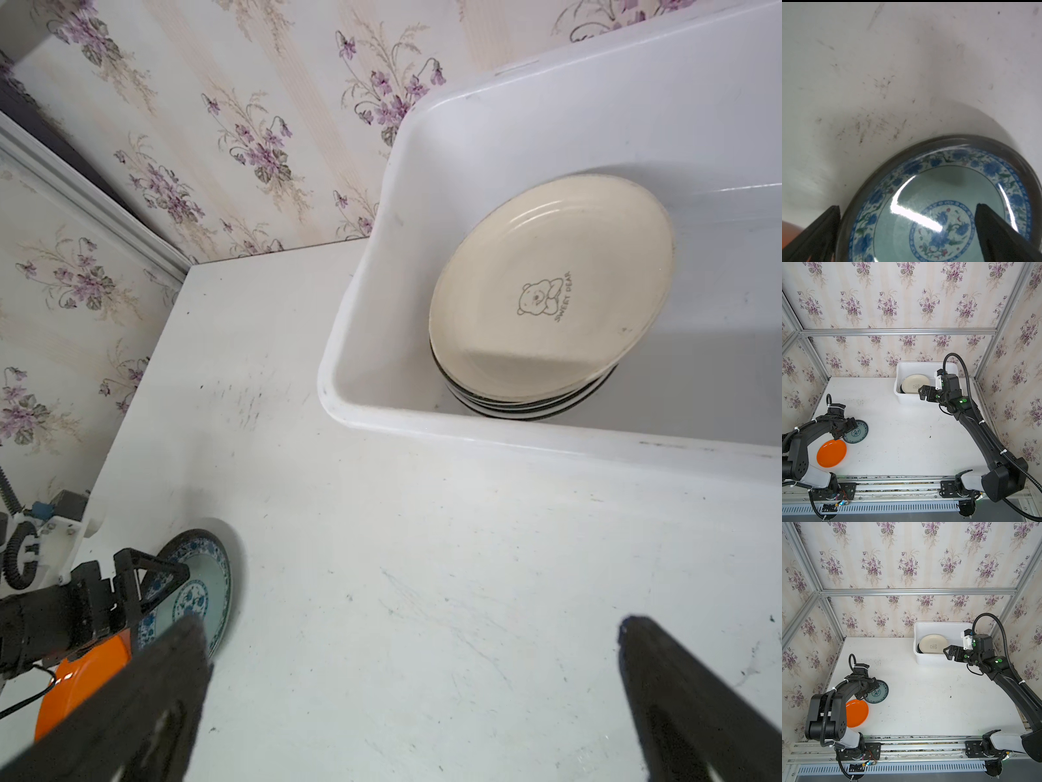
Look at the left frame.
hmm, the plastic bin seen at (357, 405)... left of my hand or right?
The plastic bin seen at (357, 405)? left.

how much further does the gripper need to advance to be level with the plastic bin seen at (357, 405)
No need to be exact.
Roughly 20 cm.

